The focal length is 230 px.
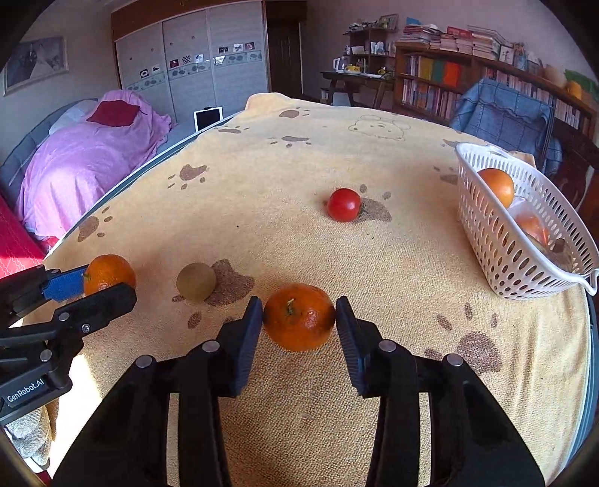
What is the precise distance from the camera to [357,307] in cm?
14.5

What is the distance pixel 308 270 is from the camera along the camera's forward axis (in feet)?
0.552

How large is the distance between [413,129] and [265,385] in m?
0.444

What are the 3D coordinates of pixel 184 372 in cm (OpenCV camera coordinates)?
(-3.8, 4.3, 6.2)

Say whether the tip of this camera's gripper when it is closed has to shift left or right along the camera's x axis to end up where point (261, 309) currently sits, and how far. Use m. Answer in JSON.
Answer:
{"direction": "left", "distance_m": 0.020}

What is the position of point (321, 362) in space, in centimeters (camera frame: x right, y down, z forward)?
(1.4, 6.8, 12.2)

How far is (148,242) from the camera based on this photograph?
0.198m

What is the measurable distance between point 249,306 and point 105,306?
82 millimetres

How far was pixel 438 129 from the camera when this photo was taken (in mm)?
353

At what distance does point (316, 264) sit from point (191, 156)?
275 mm

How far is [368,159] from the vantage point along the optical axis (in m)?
0.272

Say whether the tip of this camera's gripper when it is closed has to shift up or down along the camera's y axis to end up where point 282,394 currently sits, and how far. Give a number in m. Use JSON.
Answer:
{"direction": "down", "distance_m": 0.046}

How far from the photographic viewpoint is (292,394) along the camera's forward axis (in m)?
0.109

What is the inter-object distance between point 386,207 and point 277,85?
5072mm

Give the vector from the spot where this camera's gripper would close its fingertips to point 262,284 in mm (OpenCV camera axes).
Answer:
(-25, -9, 33)

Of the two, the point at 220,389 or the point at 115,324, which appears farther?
the point at 115,324

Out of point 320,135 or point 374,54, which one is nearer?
point 320,135

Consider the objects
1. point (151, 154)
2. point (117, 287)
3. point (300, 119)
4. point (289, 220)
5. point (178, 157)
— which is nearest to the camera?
point (117, 287)

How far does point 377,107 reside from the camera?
1.626 m

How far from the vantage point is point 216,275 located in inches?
6.66

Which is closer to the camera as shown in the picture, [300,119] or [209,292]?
[209,292]

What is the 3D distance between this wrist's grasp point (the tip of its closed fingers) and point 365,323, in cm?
4.6

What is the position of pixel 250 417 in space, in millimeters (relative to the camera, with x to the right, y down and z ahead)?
(-25, 94, 99)

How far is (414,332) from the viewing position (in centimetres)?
12.8

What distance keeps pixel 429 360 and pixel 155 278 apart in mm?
197

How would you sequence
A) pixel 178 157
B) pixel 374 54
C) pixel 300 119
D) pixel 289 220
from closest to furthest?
pixel 289 220, pixel 178 157, pixel 300 119, pixel 374 54

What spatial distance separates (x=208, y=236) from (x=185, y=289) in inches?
2.65
